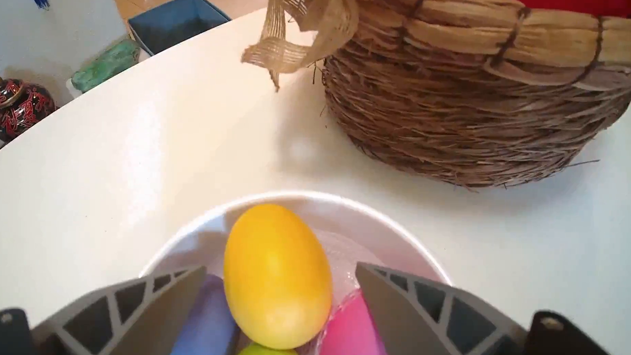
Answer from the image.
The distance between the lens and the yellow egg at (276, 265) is 114 millimeters.
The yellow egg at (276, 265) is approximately 39 millimeters in width.
